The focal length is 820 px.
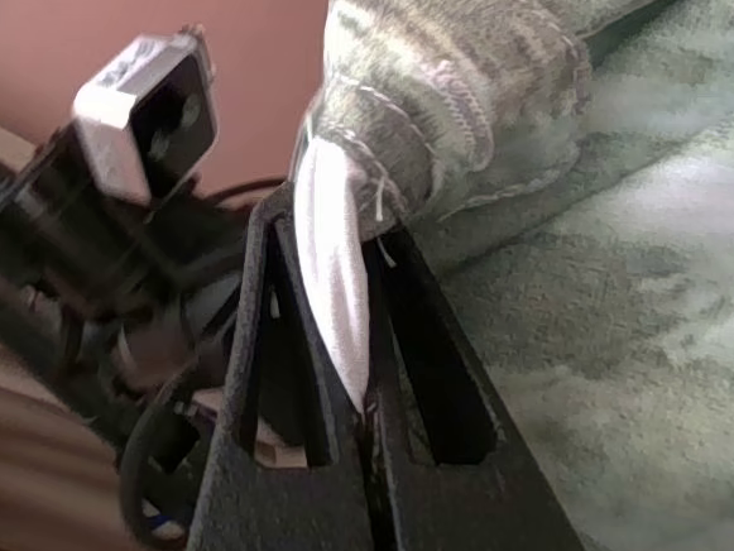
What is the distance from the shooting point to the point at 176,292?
0.304m

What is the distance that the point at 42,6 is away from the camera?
1390 mm

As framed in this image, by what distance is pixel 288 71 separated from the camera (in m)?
1.582

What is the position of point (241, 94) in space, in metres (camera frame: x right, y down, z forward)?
(-0.249, -0.356, 1.566)

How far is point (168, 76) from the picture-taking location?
25.5 centimetres

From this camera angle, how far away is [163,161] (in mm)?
264

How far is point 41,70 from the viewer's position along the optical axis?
1.430 m

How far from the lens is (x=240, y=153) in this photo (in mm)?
1610

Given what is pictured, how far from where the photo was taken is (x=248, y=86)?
5.137 feet

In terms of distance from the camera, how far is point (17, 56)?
55.42 inches
